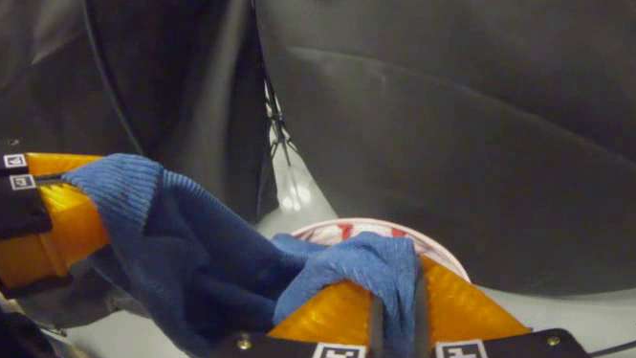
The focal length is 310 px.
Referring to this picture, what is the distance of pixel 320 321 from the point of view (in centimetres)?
9.3

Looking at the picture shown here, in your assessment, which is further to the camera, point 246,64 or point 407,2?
point 246,64

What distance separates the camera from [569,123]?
1.102 ft

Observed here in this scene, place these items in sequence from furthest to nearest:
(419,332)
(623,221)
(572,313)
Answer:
(572,313) → (623,221) → (419,332)

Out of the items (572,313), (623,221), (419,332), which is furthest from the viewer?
(572,313)

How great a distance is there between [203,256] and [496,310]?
0.421 ft

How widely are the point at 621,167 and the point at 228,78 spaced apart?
31.19 inches

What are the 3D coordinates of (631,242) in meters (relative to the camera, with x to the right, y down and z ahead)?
(0.605, 0.189, 0.360)

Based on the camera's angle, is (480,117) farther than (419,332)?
Yes

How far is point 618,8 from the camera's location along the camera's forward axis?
0.583 feet

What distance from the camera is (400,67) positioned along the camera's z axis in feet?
1.568

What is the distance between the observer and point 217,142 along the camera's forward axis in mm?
709

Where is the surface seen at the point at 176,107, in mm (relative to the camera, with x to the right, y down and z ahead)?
(-335, -166, 634)

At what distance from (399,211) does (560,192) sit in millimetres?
392

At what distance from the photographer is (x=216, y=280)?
0.145 m

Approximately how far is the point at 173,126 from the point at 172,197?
0.630 m

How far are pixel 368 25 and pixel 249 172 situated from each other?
54.6 cm

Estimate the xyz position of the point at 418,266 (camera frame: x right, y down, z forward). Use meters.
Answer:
(0.039, 0.043, 0.118)

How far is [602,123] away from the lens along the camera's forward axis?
11.62 inches

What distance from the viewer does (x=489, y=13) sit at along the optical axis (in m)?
0.319

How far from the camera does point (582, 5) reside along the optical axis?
21.5 cm

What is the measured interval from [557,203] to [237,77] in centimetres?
73.2

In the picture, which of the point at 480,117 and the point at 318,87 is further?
the point at 318,87
